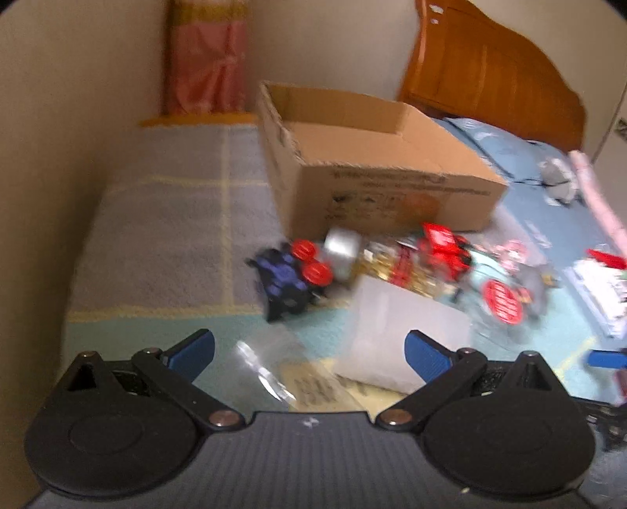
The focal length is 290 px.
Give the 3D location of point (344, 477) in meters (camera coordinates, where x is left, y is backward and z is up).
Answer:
(-0.006, -0.042, -0.039)

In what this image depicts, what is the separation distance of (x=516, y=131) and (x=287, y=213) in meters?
1.630

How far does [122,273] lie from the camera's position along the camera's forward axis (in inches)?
7.23

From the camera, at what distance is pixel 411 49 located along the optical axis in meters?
0.979

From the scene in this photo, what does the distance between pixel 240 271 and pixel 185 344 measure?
0.357 feet

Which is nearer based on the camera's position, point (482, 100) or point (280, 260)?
point (280, 260)

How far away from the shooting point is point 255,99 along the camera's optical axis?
1.043 meters

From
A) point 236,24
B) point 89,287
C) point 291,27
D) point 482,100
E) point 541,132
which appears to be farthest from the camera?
point 541,132

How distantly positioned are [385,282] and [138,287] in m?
0.169

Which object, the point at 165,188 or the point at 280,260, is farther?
the point at 165,188

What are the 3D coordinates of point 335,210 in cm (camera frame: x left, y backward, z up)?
(-1.9, -22.6, 4.1)

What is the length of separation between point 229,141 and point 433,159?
0.289 metres

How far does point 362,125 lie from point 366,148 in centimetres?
7.7

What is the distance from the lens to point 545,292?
0.722 ft

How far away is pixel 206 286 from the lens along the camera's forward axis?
0.198 metres

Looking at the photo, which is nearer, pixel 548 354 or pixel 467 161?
pixel 548 354

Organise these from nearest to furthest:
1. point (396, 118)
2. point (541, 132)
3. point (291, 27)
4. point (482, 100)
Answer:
1. point (396, 118)
2. point (291, 27)
3. point (482, 100)
4. point (541, 132)

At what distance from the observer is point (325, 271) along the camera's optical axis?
194 mm

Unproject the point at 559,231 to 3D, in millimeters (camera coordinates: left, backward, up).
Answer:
(-803, -684, 102)

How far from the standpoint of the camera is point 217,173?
0.944ft

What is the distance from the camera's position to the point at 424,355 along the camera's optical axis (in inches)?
4.39

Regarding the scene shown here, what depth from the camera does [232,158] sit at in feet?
1.034

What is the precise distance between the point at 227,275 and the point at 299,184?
0.274ft
